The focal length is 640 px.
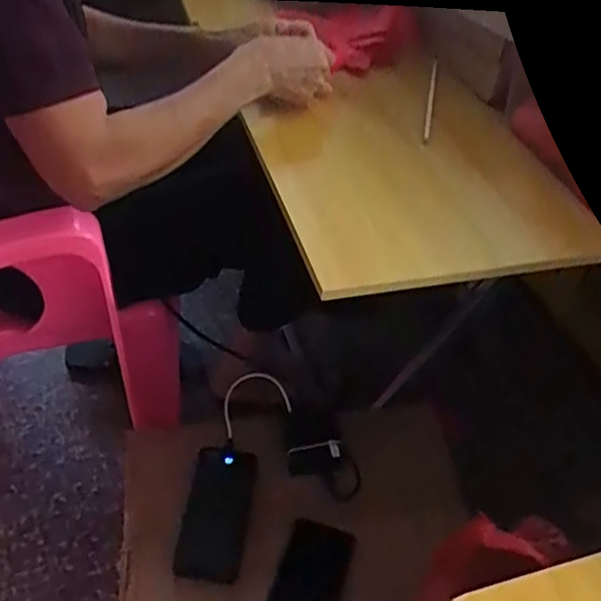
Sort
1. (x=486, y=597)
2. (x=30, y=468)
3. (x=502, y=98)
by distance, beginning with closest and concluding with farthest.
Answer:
(x=486, y=597), (x=502, y=98), (x=30, y=468)

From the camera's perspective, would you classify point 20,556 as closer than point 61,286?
No

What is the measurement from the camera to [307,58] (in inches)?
29.26

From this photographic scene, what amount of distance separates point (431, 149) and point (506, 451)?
1.799 feet

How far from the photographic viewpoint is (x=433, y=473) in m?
0.84

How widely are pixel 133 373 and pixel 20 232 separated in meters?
0.31

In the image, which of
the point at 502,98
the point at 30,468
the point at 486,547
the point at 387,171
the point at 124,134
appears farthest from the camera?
the point at 30,468

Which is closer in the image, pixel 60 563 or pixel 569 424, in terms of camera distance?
pixel 60 563

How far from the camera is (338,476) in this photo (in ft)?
2.63

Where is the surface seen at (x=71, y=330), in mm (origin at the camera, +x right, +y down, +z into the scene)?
(-281, 37, 788)

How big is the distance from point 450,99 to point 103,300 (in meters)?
0.51

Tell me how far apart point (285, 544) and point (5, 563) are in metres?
0.42

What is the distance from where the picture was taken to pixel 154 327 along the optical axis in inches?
34.26

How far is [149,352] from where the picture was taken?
88.5cm

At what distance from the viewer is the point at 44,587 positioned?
34.59 inches

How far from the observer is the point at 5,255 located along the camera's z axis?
2.000ft

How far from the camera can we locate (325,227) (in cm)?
73.2

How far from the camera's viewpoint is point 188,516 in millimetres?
766

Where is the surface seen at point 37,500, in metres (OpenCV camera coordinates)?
(-0.393, 0.300, 0.962)

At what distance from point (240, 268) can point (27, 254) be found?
39.9 centimetres

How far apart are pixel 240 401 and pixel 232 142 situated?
51.5cm

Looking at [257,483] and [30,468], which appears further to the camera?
[30,468]

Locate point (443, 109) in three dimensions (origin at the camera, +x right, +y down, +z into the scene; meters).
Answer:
(0.181, -0.243, 0.815)
